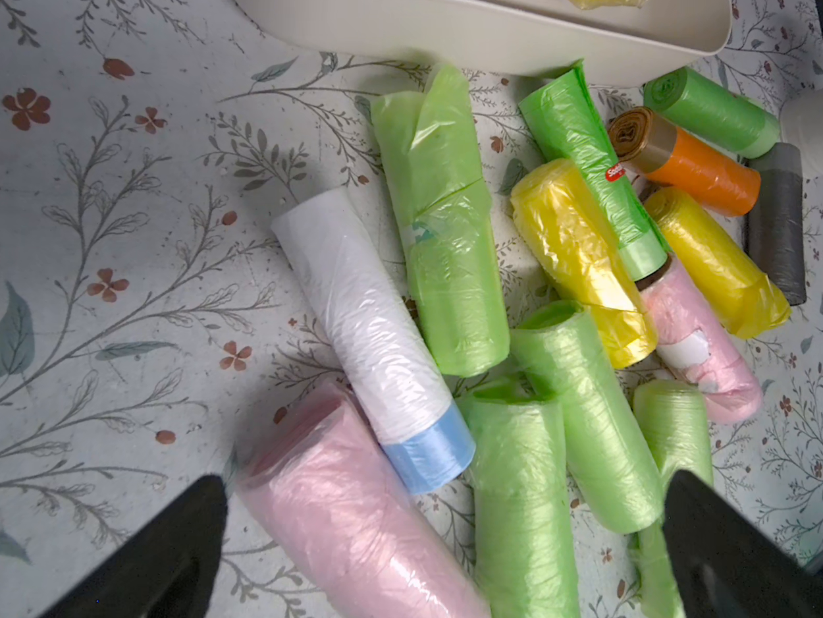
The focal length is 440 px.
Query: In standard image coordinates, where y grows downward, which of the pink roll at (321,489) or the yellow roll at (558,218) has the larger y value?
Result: The pink roll.
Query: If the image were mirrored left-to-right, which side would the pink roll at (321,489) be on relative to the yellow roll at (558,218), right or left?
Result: Right.
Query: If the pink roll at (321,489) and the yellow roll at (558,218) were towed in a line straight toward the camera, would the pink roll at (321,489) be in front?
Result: Yes.
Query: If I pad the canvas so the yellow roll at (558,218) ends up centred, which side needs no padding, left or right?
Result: Left.
